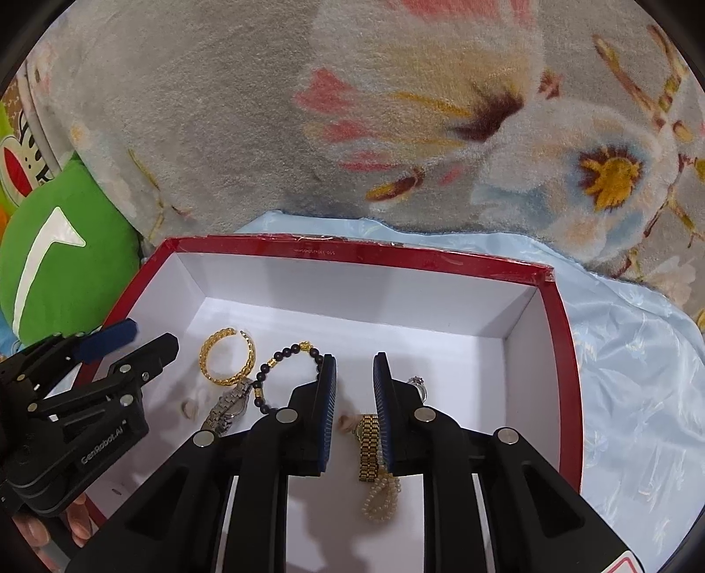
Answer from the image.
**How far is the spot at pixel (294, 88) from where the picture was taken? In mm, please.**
~153 mm

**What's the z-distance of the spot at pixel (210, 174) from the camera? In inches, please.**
~9.3 in

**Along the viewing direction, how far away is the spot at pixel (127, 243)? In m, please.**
~0.309 m

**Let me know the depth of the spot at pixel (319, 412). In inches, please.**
~3.2 in

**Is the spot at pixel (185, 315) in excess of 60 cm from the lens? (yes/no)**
no

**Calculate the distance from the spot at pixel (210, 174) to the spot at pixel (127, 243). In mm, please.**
~219 mm

